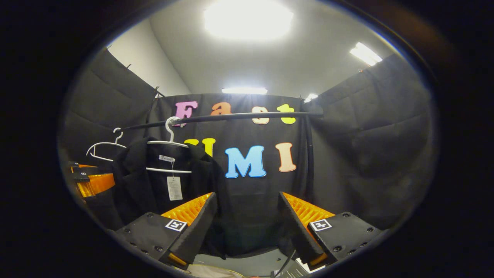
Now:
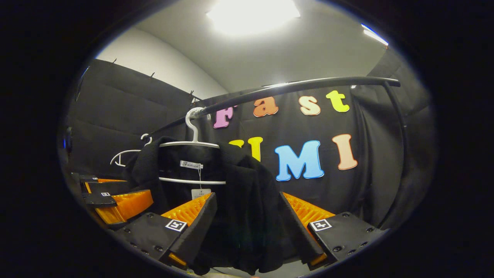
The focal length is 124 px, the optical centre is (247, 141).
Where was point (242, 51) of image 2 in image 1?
[214, 53]
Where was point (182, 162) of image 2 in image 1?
[160, 156]
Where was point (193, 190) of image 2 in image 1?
[167, 178]
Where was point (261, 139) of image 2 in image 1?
[214, 140]
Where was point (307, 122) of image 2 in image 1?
[255, 129]
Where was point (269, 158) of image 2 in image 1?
[220, 158]
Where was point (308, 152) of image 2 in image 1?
[254, 155]
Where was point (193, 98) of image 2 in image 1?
[157, 93]
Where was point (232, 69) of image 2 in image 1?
[200, 68]
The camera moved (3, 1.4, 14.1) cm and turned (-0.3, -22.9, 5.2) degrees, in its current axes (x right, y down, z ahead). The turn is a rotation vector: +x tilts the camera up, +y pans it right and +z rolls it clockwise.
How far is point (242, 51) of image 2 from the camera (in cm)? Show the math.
Same point in image 1: (214, 53)
Lens distortion: too large to triangulate
Depth by eye ≈ 175.5 cm
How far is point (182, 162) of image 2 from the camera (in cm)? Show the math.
Same point in image 1: (160, 156)
Lens distortion: too large to triangulate
Depth by eye ≈ 26.0 cm
